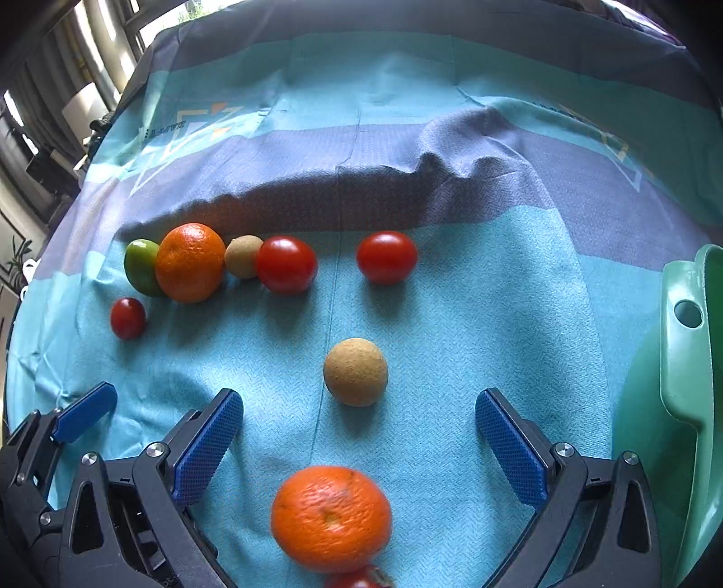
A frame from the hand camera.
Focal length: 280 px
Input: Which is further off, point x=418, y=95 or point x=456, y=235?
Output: Point x=418, y=95.
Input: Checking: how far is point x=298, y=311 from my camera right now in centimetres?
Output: About 14.1 centimeters.
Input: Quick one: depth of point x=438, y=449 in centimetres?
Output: About 10.2 centimeters.
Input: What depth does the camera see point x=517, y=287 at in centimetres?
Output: About 11.0 centimeters.
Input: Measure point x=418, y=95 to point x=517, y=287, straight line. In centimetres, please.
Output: About 27.3 centimeters.
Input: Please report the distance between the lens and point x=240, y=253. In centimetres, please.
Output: About 13.7 centimeters.
